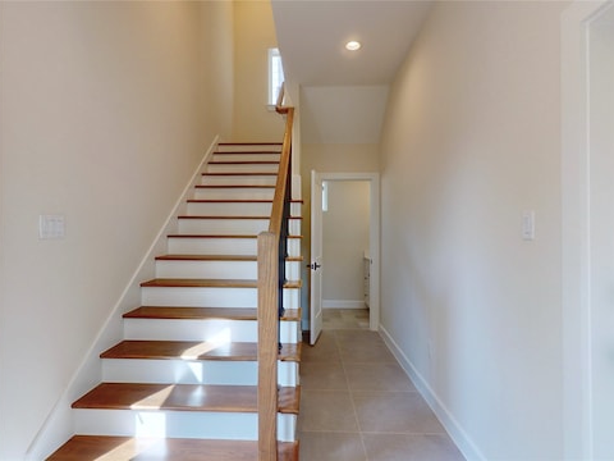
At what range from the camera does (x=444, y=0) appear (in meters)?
2.32

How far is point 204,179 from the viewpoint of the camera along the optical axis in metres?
3.73

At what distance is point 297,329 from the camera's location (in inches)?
82.5

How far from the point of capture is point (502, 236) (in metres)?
1.65

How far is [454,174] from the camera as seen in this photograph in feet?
7.16

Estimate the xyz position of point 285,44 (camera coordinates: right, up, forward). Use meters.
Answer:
(-0.20, 1.66, 3.04)

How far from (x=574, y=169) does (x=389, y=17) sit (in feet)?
6.77

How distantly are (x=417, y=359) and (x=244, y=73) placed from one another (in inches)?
197

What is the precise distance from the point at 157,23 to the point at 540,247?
10.0 ft

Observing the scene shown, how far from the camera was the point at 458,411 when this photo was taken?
2108 mm

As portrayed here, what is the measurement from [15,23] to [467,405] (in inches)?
113

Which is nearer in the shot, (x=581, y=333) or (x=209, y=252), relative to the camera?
(x=581, y=333)

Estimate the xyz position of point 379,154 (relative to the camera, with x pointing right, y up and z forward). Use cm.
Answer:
(94, 100, 454)

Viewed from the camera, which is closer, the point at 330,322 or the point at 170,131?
the point at 170,131

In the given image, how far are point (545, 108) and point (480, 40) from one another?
725mm

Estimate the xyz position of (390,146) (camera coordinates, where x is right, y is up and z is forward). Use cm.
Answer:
(93, 94, 389)

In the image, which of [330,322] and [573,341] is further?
[330,322]

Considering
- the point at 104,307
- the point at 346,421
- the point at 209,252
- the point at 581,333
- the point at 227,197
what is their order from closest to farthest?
the point at 581,333, the point at 104,307, the point at 346,421, the point at 209,252, the point at 227,197

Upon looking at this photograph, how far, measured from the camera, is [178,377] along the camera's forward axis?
189 centimetres

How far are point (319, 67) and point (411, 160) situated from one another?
1.38 m

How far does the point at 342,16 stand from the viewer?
8.61ft

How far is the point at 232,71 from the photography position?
5487 mm

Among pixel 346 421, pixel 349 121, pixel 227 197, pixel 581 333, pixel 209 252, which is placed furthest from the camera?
pixel 349 121
